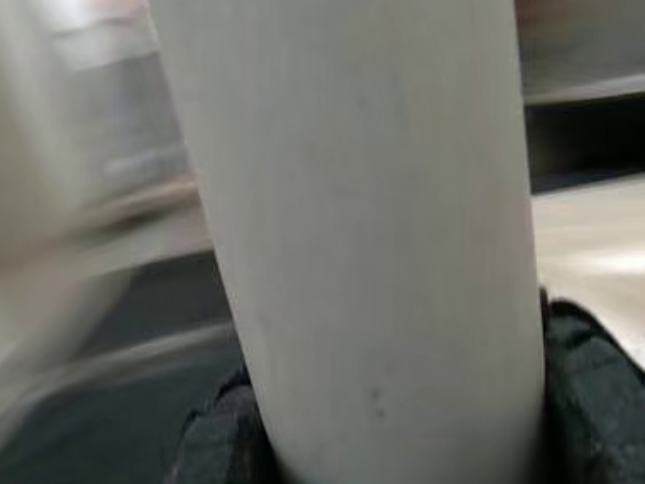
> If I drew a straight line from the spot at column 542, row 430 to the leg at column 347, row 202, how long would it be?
~0.034m.
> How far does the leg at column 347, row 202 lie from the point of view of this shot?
~0.061m.
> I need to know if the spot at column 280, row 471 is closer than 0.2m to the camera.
Yes.
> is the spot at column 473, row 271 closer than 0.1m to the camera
Yes.
